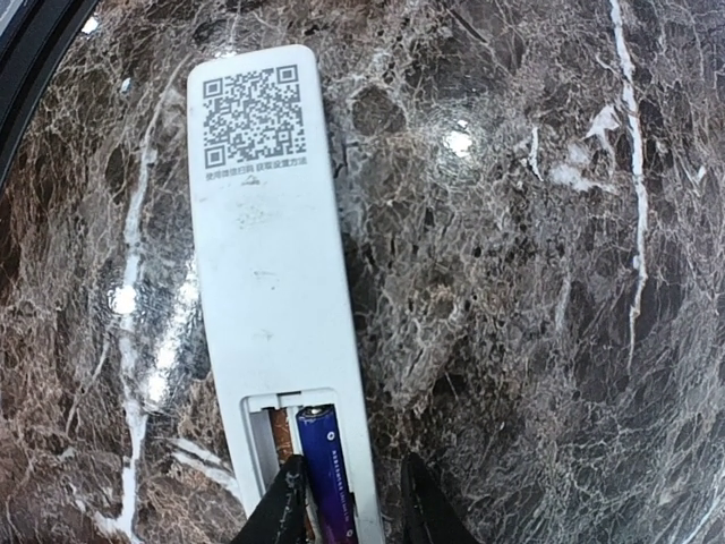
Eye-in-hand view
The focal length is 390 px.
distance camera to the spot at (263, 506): 6.7 centimeters
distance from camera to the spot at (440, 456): 10.8 centimeters
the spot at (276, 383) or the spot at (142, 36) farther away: the spot at (142, 36)
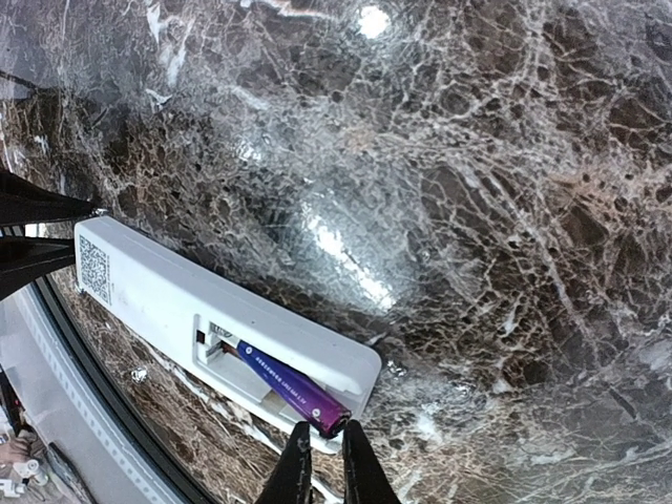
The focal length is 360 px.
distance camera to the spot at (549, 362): 8.8 centimeters
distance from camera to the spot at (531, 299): 8.7 centimeters
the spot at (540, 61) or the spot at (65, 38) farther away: the spot at (65, 38)
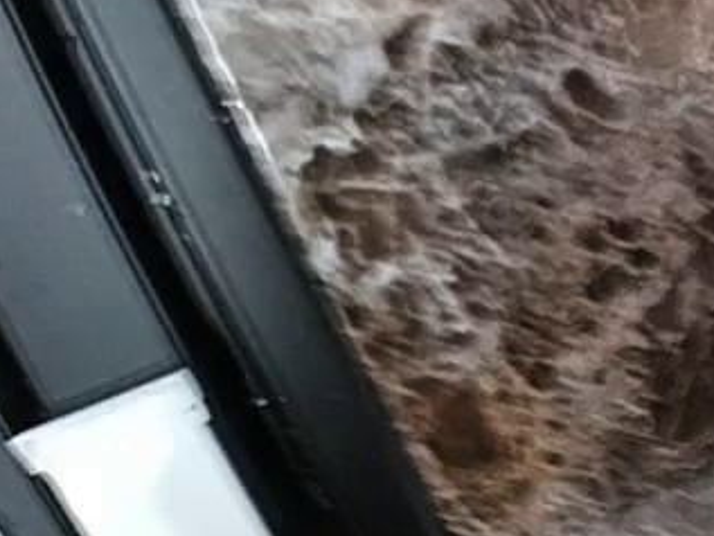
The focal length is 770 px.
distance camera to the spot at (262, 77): 8.7 centimeters
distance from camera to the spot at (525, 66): 8.6 centimeters
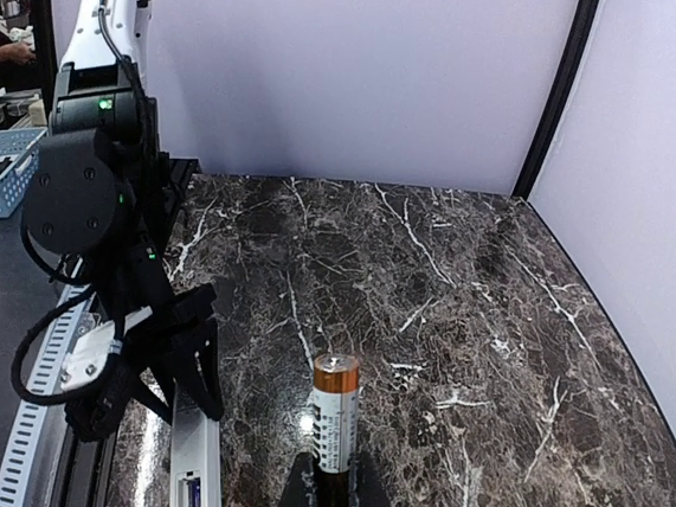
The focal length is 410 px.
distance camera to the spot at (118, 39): 25.4 centimeters
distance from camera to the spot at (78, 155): 18.0 centimeters
